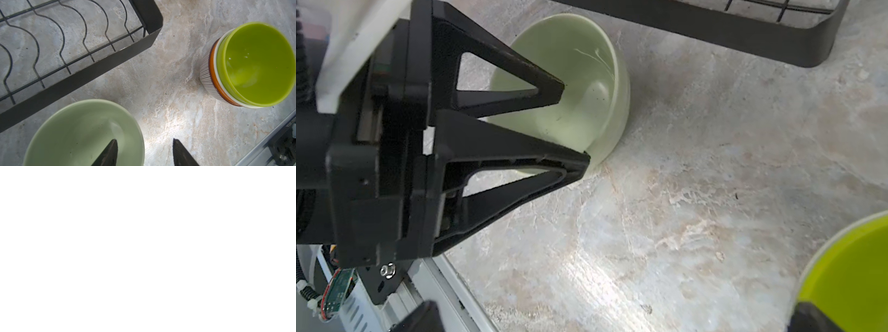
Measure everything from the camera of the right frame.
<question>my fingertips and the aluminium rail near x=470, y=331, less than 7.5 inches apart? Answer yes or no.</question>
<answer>no</answer>
